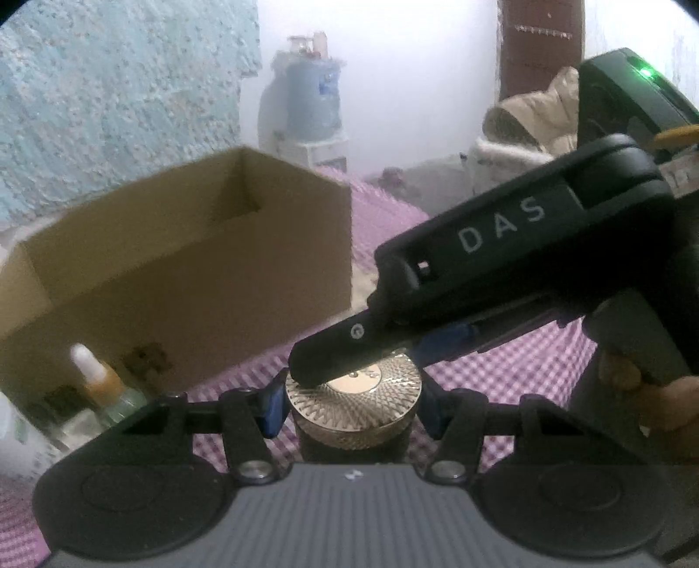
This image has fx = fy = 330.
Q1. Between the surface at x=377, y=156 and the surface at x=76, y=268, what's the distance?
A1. 196.6 cm

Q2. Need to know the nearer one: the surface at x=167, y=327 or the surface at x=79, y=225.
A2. The surface at x=167, y=327

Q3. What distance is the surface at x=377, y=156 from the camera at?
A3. 196.9 cm

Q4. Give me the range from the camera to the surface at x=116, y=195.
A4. 28.3 cm

